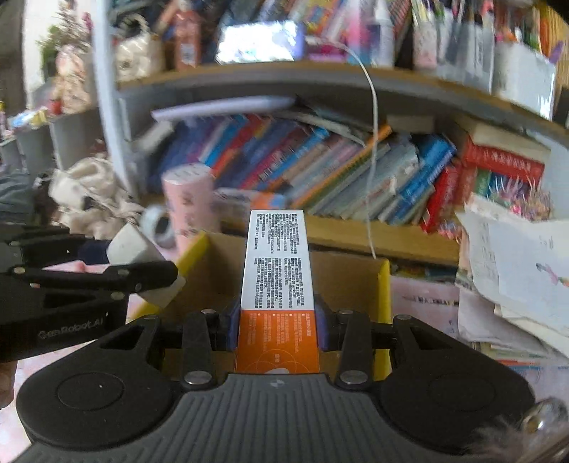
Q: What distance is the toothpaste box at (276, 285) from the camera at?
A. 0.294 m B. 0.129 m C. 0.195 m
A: B. 0.129 m
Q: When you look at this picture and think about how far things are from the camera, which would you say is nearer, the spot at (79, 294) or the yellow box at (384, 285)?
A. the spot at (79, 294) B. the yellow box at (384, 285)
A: A. the spot at (79, 294)
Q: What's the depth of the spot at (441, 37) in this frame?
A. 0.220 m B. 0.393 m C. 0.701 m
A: A. 0.220 m
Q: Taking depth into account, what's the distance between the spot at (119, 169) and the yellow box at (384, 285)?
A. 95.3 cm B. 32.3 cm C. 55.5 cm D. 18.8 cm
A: C. 55.5 cm
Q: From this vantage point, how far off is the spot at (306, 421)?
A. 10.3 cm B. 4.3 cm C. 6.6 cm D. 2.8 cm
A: B. 4.3 cm
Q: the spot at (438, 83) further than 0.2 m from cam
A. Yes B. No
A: A. Yes
